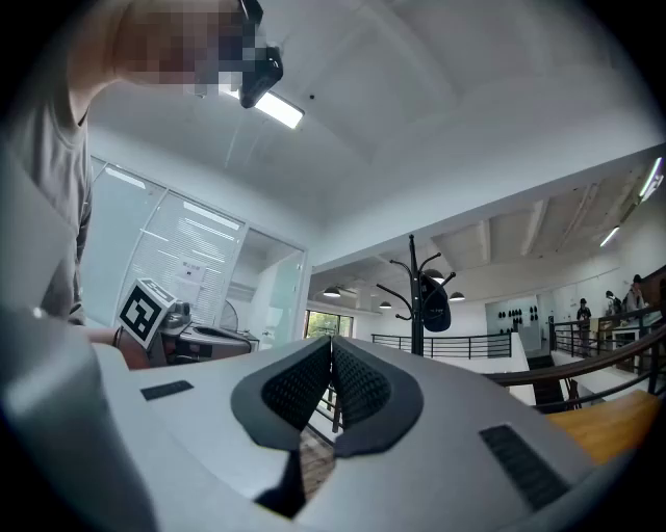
Can you tell how far the bag located at (435, 307) is from the camera (m)? No need to be exact.
=> 0.7 meters
depth of the point at (453, 295)
Measure in m. No need to be exact.
=> 4.3 meters
Camera distance of the point at (436, 264) (m)? No need to be exact.
=> 4.7 meters
